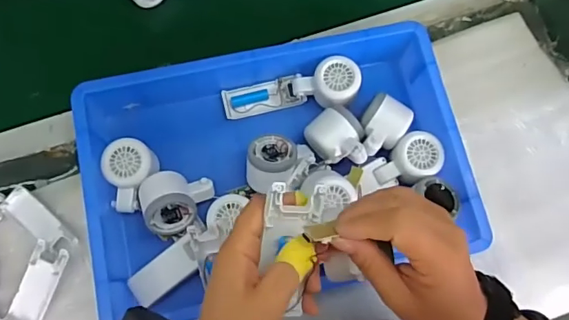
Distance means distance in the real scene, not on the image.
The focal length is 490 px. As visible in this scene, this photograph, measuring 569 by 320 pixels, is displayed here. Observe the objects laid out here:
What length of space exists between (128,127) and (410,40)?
36.9 centimetres

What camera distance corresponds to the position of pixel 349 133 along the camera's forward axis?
1.896 ft

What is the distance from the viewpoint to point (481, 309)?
13.04 inches

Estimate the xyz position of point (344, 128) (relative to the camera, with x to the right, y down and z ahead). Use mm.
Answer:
(72, -37, 578)

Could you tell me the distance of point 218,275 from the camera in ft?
1.047

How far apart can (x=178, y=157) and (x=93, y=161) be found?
0.356 feet

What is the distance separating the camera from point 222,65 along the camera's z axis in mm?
598

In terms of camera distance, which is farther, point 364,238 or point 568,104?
point 568,104

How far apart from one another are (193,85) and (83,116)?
138 millimetres

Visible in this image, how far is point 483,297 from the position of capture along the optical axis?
34.0cm

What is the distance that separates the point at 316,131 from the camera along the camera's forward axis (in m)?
0.586

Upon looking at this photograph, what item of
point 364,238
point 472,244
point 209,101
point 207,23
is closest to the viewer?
point 364,238

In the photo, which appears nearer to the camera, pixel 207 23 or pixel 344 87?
pixel 344 87

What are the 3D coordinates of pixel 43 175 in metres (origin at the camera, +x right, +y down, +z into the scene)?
(-0.307, 0.020, 0.628)

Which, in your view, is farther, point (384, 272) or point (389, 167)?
point (389, 167)

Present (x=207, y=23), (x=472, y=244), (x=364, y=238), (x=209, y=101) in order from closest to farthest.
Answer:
1. (x=364, y=238)
2. (x=472, y=244)
3. (x=209, y=101)
4. (x=207, y=23)

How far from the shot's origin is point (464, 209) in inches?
21.94

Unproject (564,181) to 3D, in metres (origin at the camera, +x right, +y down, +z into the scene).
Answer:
(0.368, 0.027, 0.638)

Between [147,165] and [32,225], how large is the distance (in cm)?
16.5

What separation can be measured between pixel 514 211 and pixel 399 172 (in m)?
0.175

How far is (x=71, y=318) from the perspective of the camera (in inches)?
23.19

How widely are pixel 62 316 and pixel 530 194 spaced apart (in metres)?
0.601

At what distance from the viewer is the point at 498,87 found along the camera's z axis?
2.104 feet
